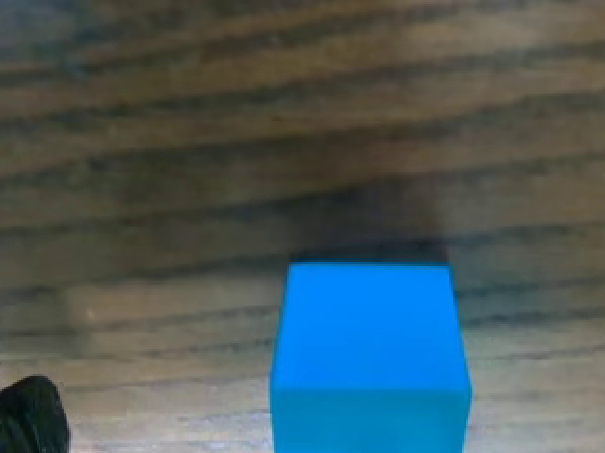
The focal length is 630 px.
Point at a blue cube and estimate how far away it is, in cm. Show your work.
Position in the image: (368, 380)
Edges: (270, 386), (471, 386)
Span in the image = 471 − 270 = 201 px
Real span ≈ 2.5 cm
Distance from the camera = focal length × real span / span in the image = 630 × 2.5 / 201 = 7.8 cm
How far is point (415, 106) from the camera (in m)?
0.09
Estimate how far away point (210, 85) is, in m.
0.08
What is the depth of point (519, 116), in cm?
8.7
